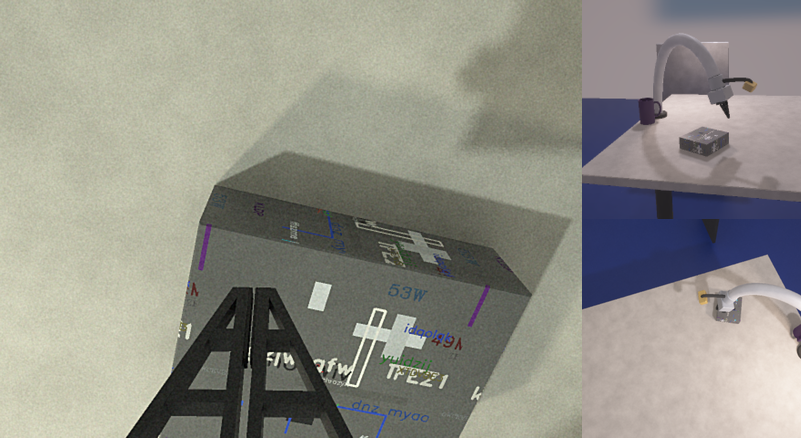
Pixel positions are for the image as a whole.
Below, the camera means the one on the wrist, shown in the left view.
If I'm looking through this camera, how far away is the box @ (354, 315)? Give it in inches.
It's roughly 8.0 inches from the lens.

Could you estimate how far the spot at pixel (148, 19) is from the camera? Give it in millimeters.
Approximately 197 millimeters.

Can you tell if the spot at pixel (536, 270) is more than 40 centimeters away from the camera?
No.

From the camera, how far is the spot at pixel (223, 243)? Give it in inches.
The spot at pixel (223, 243) sits about 7.4 inches away.

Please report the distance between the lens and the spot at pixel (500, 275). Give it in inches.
Roughly 8.3 inches.

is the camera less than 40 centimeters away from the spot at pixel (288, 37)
Yes.

